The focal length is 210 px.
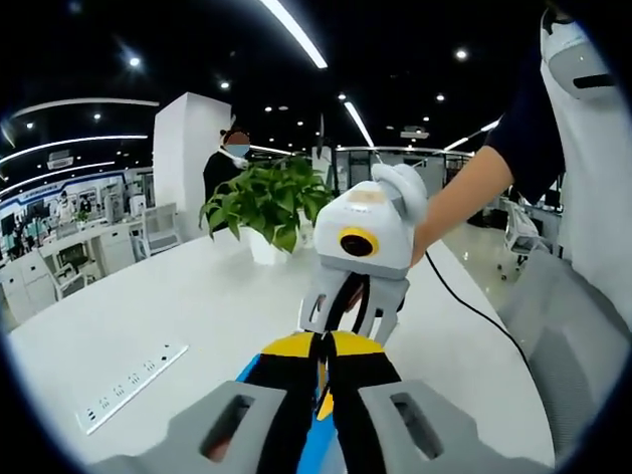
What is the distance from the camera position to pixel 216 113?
2810 millimetres

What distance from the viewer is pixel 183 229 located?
257.8cm

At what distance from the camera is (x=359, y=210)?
13.2cm

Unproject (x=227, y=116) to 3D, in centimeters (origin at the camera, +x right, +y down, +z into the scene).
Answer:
(-155.8, -209.5, 305.2)

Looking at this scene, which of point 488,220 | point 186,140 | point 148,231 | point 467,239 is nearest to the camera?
point 148,231

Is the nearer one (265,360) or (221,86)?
(265,360)

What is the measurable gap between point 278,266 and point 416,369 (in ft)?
1.593

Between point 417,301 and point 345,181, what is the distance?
511.0 cm

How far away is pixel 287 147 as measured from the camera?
5.197 m

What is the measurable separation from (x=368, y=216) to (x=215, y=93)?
3881 mm

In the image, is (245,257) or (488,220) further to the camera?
(488,220)

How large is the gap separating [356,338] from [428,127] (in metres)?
6.032

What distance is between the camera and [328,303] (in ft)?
0.549

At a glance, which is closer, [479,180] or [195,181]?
[479,180]

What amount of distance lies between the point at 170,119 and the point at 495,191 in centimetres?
374.5

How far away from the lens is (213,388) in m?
0.213

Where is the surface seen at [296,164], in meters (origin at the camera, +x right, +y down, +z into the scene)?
(-0.059, -0.222, 0.620)

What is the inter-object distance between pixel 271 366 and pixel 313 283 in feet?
0.366

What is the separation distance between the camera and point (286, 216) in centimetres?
56.1

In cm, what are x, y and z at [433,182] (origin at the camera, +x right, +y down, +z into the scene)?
(319.4, -149.4, 501.2)

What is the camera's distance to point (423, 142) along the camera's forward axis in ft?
15.872

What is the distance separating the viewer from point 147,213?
168.4 cm

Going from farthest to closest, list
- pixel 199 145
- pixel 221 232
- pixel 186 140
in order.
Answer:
pixel 199 145
pixel 186 140
pixel 221 232
